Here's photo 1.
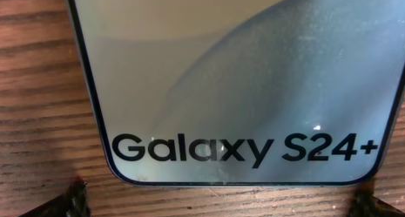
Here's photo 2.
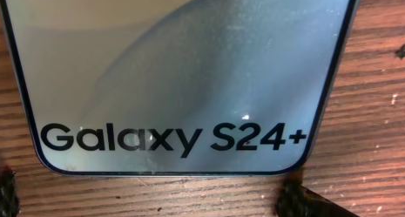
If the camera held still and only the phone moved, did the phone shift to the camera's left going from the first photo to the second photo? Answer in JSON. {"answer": "yes"}
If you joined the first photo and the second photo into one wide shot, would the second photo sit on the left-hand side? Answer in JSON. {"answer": "no"}
